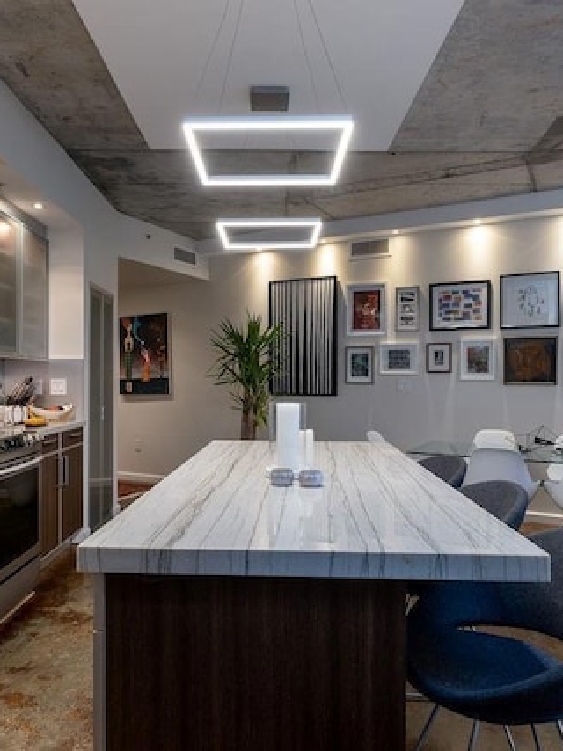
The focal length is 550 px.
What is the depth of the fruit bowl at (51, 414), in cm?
427.7
